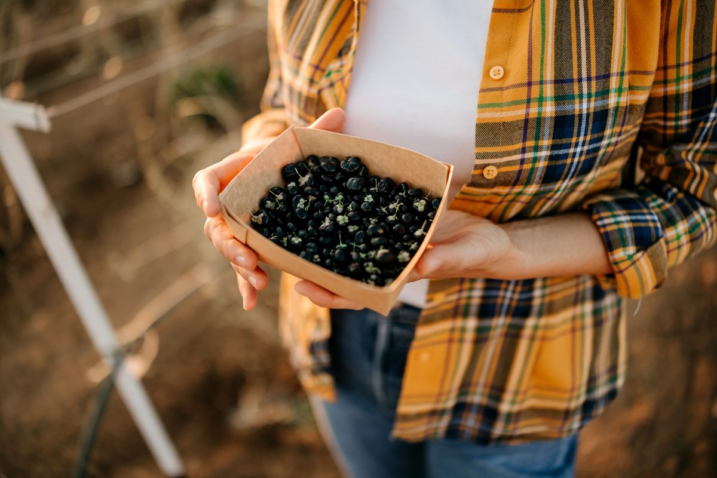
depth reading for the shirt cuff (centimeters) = 54
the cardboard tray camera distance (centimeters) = 55
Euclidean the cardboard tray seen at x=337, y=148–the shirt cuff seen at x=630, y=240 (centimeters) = 25
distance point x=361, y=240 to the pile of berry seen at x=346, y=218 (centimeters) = 3
